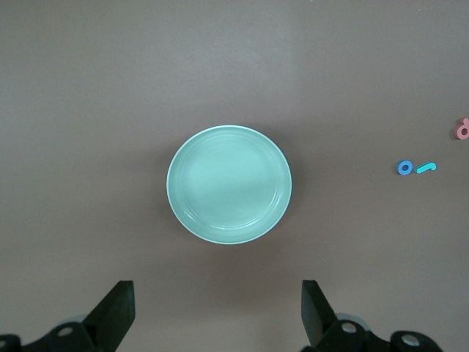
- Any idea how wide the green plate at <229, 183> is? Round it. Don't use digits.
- twenty centimetres
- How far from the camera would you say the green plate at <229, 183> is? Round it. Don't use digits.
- forty-seven centimetres
